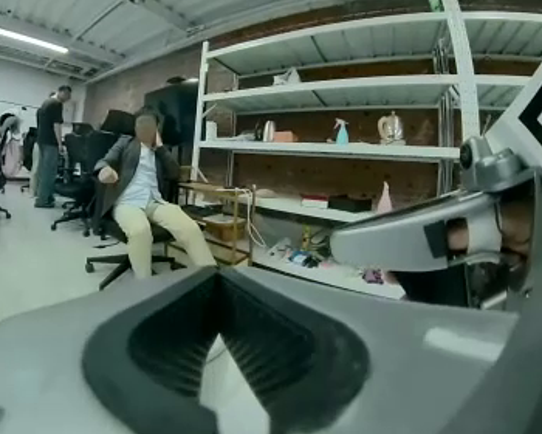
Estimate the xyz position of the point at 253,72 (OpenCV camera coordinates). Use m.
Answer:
(-0.133, -1.489, 2.125)

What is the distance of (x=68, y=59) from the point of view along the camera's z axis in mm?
2684

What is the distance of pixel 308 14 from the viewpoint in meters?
1.834

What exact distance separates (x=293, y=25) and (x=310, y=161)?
4.736 ft

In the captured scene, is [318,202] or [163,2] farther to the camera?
[163,2]

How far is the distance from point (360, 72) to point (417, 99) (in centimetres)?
56.9

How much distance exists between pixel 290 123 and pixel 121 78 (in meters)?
3.508

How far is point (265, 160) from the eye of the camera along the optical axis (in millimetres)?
2326

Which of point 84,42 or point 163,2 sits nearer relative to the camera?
point 163,2

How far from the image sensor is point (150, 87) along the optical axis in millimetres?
2882

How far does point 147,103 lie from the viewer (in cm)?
236.5

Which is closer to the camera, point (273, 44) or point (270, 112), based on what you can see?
point (273, 44)

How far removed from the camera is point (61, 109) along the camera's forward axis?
2.033m

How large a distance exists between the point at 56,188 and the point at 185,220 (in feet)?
5.559

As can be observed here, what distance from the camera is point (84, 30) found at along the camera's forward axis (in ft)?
6.760

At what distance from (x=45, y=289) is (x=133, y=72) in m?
3.728

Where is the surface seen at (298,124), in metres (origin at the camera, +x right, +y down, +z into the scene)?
(0.278, -0.842, 2.097)

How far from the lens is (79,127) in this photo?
6.626 feet

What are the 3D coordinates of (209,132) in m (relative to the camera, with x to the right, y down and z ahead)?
(-0.505, -0.703, 1.833)

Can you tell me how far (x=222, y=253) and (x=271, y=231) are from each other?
0.671 meters

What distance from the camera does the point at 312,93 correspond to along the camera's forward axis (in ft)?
5.010
